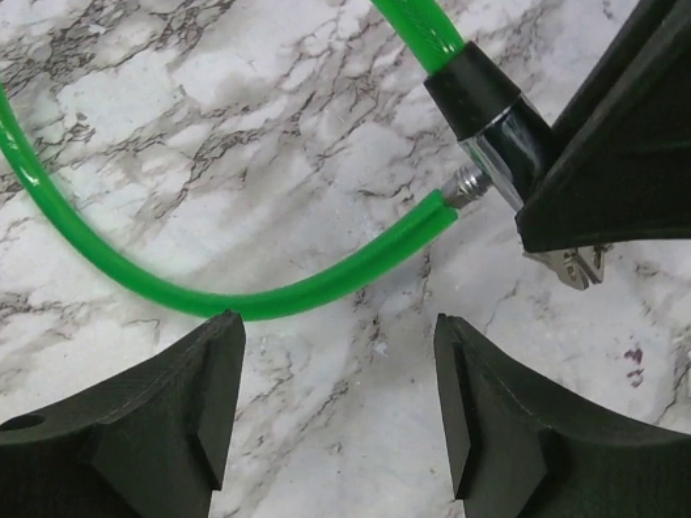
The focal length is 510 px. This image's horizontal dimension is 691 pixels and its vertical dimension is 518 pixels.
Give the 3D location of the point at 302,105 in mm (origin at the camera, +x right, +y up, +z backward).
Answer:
(-22, 81, -273)

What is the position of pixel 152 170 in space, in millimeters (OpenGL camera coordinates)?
(-98, 45, -263)

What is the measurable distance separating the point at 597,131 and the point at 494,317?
154mm

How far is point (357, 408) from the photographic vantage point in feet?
0.811

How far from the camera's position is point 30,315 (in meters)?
0.248

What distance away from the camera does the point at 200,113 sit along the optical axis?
270 mm

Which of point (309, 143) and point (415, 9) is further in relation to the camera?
point (309, 143)

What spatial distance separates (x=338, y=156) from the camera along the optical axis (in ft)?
0.883

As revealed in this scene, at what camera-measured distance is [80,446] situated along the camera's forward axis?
6.4 centimetres

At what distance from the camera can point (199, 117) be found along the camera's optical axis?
0.883 feet

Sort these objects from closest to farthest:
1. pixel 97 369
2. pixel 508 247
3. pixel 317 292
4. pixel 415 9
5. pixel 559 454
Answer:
1. pixel 559 454
2. pixel 415 9
3. pixel 317 292
4. pixel 97 369
5. pixel 508 247

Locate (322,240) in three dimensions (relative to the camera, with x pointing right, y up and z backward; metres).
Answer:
(-0.011, 0.010, -0.261)

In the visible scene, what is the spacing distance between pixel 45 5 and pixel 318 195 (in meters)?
0.178

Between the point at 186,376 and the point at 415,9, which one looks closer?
the point at 186,376

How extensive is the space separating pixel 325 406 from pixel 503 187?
0.148 meters

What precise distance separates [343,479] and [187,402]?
6.38 inches

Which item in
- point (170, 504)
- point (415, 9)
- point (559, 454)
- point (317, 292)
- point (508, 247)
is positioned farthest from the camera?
point (508, 247)

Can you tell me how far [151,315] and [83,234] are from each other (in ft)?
0.167

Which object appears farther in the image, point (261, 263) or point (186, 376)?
point (261, 263)

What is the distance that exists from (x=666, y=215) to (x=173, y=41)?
9.95 inches

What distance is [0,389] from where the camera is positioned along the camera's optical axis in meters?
0.241

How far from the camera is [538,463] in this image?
65 millimetres

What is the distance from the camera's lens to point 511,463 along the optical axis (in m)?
0.077
